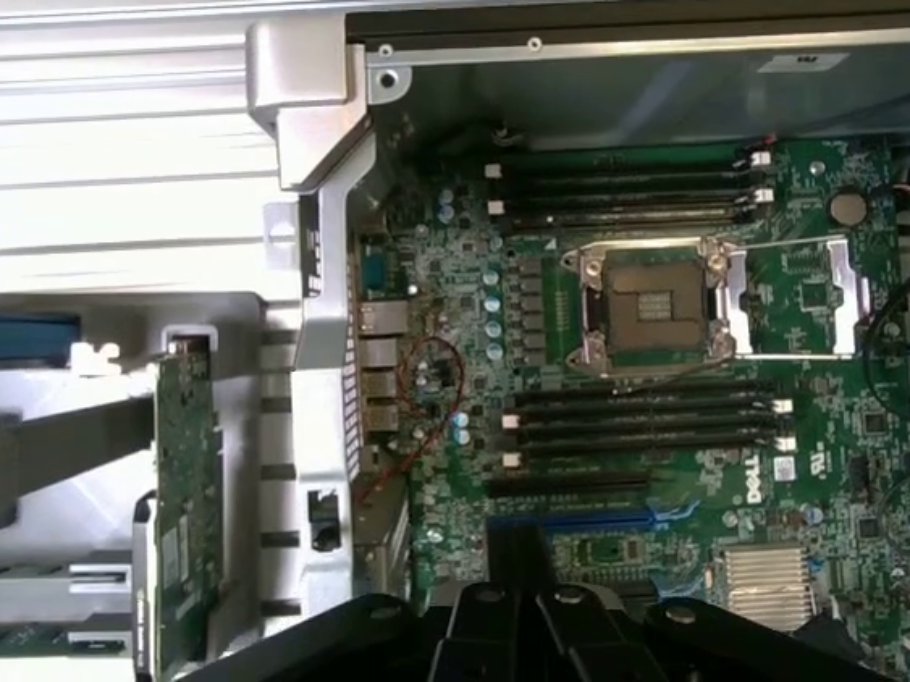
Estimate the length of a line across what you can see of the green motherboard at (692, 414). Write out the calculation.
Physical span ≈ 27.3 cm
Endpoints: (402, 424), (882, 408)
Apparent span = √((882 − 402)² + (424 − 408)²) = 480 px
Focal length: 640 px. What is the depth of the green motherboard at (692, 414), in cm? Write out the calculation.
Distance = focal length × physical span / apparent span = 640 × 27.3 / 480 = 36.4 cm
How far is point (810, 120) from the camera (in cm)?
33.0
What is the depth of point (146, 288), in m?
0.381
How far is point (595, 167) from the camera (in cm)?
36.6
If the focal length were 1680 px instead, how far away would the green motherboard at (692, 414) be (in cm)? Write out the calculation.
Distance = focal length × physical span / apparent span = 1680 × 27.3 / 480 = 95.5 cm
